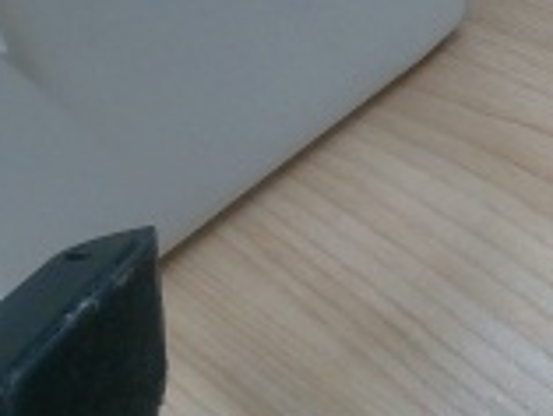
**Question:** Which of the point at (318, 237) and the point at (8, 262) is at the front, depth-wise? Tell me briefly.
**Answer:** Should be the point at (8, 262).

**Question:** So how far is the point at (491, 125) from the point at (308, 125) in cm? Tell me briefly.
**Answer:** 4.8 cm

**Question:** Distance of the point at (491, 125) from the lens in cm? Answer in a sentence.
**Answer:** It's about 19.5 cm away.

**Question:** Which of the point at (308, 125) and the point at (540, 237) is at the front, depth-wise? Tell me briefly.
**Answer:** The point at (540, 237), by the look of it.

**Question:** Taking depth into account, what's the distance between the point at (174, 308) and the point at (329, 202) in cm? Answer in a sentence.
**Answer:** That's roughly 4.4 cm.

